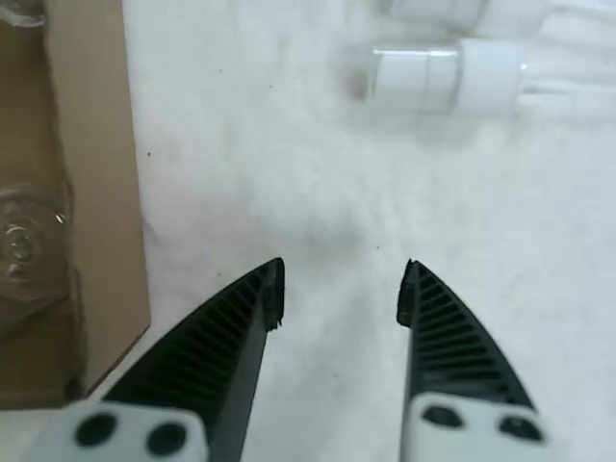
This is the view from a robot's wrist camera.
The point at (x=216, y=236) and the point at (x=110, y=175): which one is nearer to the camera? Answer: The point at (x=110, y=175).
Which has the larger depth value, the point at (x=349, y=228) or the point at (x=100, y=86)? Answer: The point at (x=349, y=228).
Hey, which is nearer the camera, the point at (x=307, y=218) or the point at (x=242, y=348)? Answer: The point at (x=242, y=348).
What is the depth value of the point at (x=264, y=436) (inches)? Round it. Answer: ~6 in.
